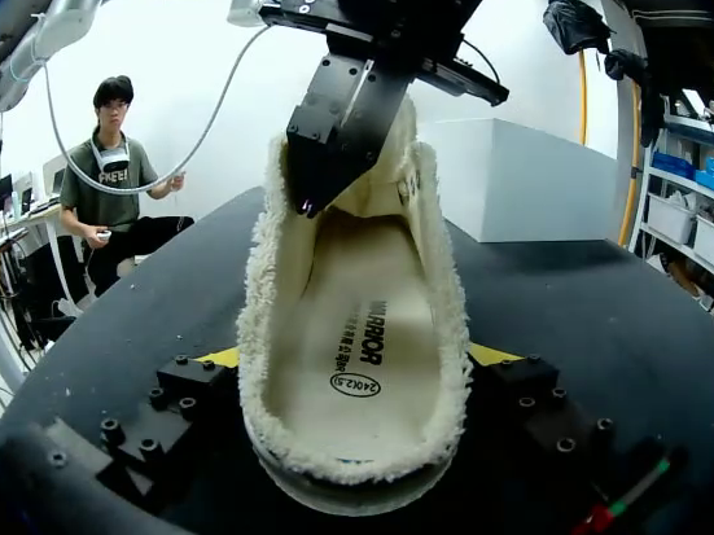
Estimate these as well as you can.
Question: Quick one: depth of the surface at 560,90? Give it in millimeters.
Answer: 1129 mm

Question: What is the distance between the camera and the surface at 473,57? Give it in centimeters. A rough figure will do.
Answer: 108 cm

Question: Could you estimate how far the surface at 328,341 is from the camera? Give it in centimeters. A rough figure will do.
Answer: 11 cm

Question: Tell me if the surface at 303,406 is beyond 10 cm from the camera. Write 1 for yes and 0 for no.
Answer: 0

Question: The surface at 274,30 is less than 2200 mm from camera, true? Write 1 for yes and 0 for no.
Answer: 1

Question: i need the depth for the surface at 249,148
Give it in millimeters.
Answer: 1379 mm

